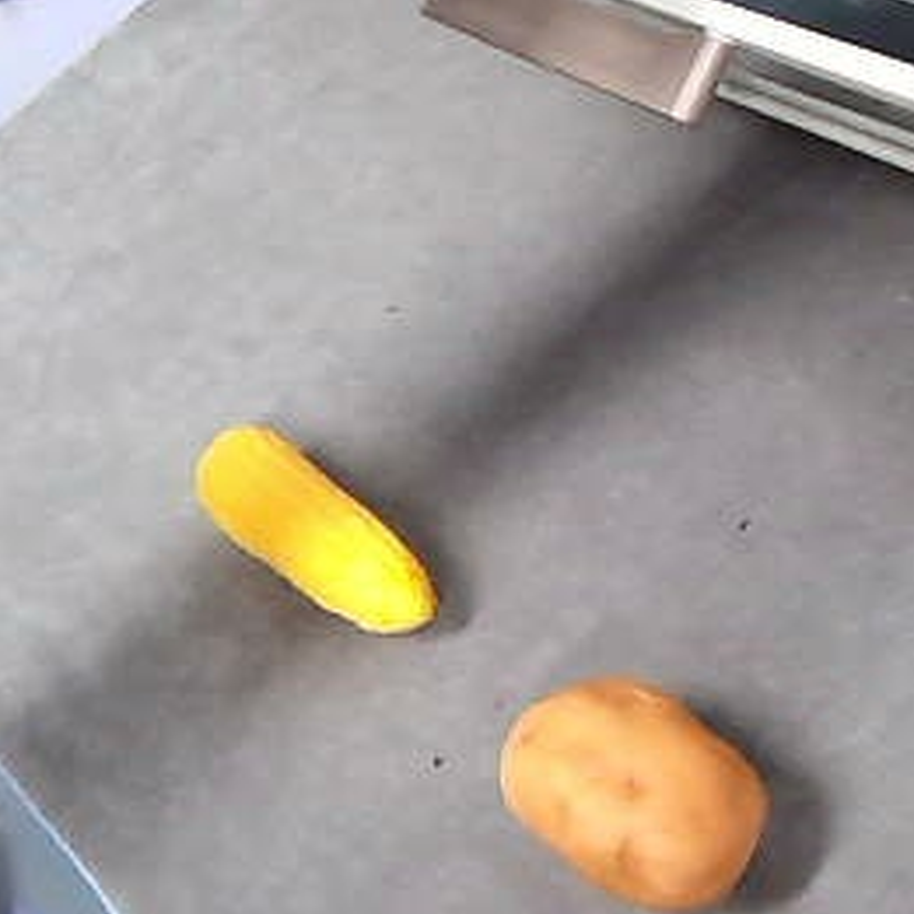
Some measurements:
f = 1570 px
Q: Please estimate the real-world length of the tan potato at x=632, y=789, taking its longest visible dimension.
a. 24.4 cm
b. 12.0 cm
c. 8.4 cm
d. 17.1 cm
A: c.
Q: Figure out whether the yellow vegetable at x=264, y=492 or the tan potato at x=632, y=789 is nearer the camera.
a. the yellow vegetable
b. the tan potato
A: b.
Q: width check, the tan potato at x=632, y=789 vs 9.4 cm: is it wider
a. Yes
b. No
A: b.
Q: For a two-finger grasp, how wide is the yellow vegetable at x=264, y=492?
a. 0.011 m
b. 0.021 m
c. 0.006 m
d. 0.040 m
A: d.
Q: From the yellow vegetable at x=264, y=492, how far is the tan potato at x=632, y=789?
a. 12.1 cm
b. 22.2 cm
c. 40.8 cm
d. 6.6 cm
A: b.
